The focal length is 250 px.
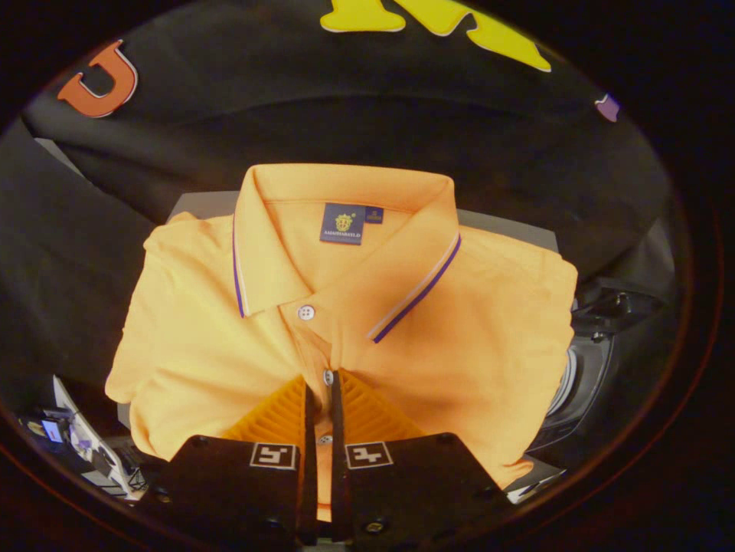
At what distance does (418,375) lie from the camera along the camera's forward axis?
4.94 inches

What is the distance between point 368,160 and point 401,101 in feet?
0.706

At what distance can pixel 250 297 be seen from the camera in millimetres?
142

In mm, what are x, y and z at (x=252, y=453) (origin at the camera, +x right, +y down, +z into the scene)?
(-32, 63, 49)

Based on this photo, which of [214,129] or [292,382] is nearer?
[292,382]

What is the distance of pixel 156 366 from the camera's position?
122mm

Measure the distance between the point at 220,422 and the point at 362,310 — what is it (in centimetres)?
12.2

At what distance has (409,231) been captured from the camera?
146 mm

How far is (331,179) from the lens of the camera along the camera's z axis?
15.4 centimetres

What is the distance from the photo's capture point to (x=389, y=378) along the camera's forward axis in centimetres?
12.6

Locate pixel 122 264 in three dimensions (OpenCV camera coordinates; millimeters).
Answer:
(-817, -50, 516)

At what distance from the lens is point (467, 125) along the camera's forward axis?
38.5cm

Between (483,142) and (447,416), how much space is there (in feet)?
1.903

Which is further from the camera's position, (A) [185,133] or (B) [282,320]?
(A) [185,133]

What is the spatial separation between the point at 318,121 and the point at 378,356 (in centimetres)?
49.6

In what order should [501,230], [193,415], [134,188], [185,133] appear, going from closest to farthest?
[193,415], [501,230], [185,133], [134,188]

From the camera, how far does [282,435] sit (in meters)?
0.069

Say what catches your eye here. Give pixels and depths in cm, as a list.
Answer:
- orange polo shirt (213, 336): 13.5 cm
